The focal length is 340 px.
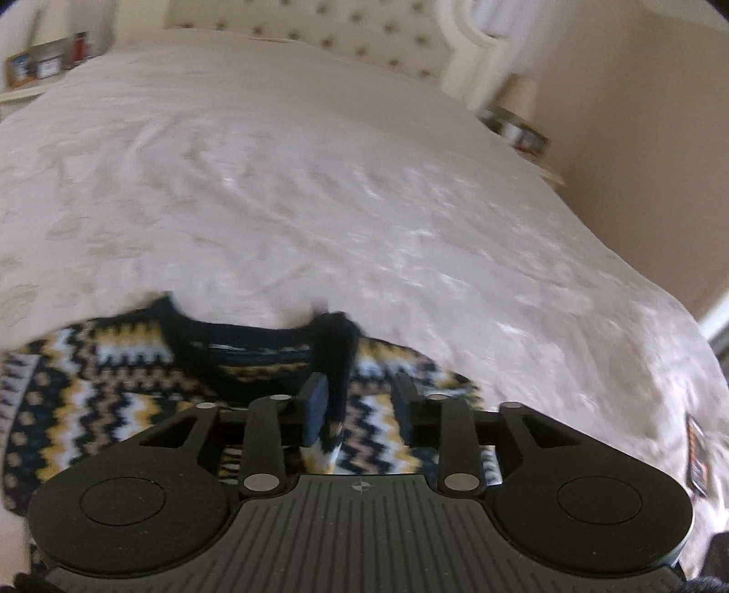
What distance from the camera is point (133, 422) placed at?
7.28 inches

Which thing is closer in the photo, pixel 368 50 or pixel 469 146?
pixel 469 146

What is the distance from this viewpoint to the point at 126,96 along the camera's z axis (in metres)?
0.490

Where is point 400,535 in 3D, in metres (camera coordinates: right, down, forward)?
(0.006, 0.038, 0.048)

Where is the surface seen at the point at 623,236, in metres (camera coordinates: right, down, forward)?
(1.355, -0.369, 1.361)

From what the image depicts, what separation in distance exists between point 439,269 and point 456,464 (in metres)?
0.386

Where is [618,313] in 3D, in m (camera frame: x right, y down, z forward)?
(0.447, 0.010, 0.475)

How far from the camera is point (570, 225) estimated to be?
701 mm

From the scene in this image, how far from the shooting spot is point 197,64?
0.708 meters

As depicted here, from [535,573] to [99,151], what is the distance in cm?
60.2

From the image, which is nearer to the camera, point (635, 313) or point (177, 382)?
point (177, 382)

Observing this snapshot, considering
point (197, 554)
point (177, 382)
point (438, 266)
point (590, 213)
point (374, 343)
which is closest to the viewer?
point (197, 554)

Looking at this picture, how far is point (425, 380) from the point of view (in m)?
0.307

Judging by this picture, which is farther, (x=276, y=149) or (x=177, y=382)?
(x=276, y=149)

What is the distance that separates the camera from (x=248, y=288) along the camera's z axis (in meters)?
0.322

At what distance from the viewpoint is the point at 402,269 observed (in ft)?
1.345

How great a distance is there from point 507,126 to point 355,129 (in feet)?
3.802

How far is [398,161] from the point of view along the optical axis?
0.638 m

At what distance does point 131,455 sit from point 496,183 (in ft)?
2.765

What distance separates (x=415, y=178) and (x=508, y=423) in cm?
59.6

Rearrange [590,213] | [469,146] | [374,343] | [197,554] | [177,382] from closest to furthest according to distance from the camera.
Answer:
[197,554], [177,382], [374,343], [469,146], [590,213]

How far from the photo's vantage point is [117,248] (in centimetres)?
26.8

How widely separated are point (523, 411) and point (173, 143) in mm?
573
